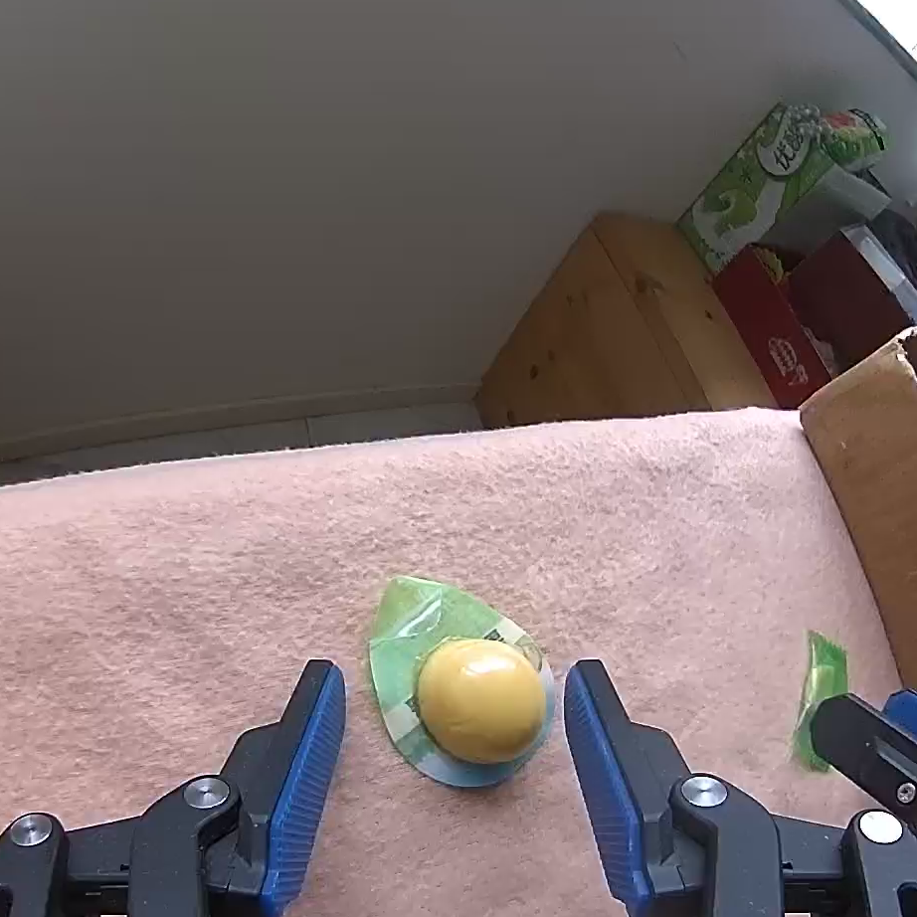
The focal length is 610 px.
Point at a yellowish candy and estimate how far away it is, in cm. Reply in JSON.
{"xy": [479, 693], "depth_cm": 12.4}
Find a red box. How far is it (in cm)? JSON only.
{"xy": [751, 294], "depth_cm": 66.9}
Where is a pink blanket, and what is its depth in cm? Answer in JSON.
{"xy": [115, 627], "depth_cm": 11.7}
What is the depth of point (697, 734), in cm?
15.9
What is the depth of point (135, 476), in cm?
13.5
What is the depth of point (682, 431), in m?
0.204
